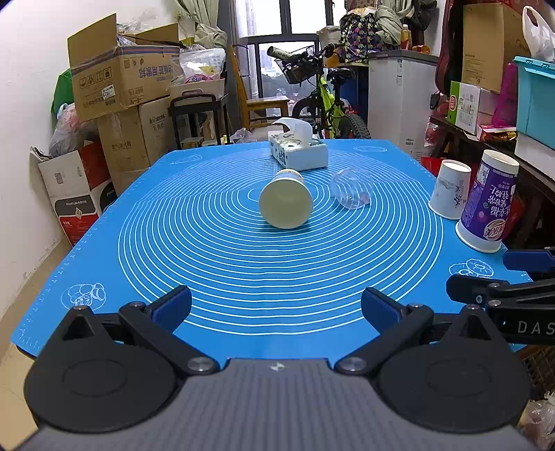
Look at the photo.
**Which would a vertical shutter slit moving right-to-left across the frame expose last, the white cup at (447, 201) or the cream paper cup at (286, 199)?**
the cream paper cup

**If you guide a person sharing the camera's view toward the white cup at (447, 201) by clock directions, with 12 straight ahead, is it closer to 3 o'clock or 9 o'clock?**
3 o'clock

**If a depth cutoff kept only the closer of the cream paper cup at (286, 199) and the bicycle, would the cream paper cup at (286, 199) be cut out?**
no

